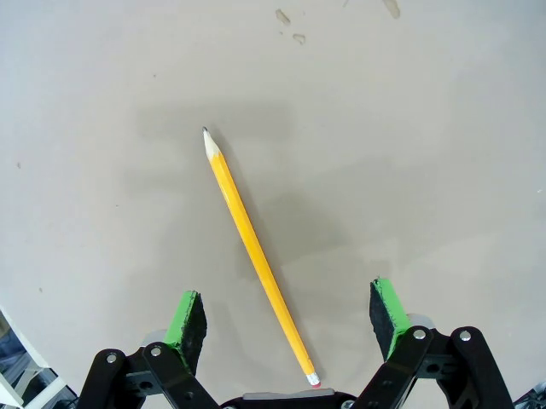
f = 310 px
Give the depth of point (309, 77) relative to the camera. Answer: It's 0.142m away.
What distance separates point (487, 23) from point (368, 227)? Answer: I'd say 0.145m.
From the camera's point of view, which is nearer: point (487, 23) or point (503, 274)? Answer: Point (487, 23), by the look of it.
